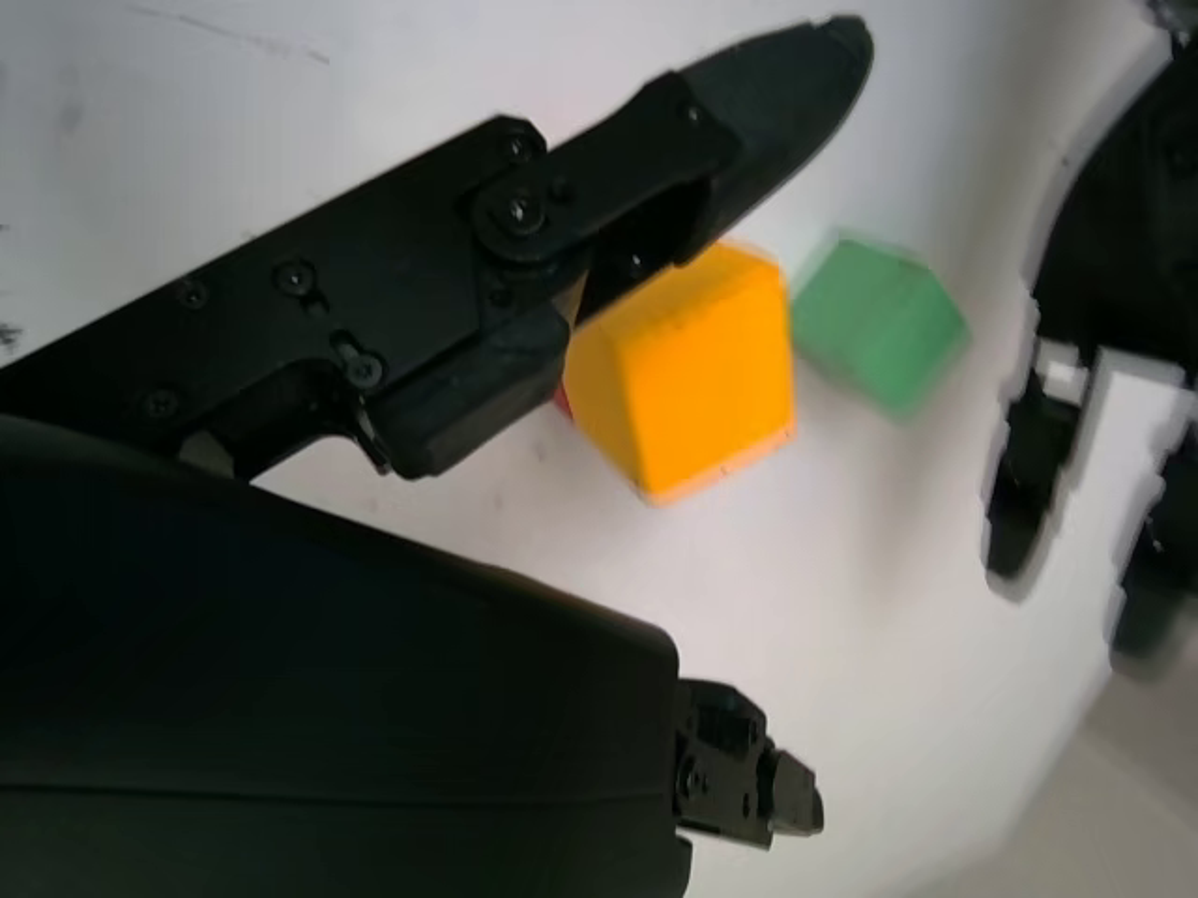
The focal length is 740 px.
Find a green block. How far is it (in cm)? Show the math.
Position in the image: (875, 318)
Endpoints: (815, 274), (944, 370)
Span in the image = √((944 - 815)² + (370 - 274)²) = 161 px
Real span ≈ 6.3 cm
Depth = focal length × real span / span in the image = 740 × 6.3 / 161 = 29.0 cm
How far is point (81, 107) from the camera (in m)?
0.17
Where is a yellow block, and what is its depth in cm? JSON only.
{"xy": [680, 388], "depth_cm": 17.2}
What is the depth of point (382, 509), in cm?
26.2
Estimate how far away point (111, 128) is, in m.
0.18
